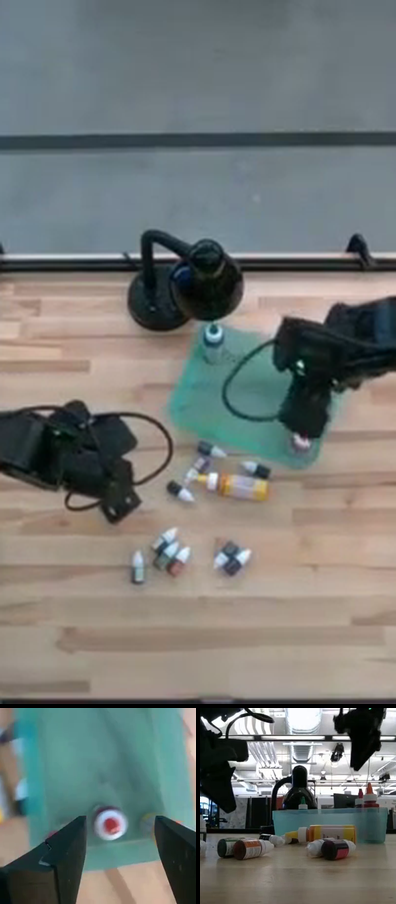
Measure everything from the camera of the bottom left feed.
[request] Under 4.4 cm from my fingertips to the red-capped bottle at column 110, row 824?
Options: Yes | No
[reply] No
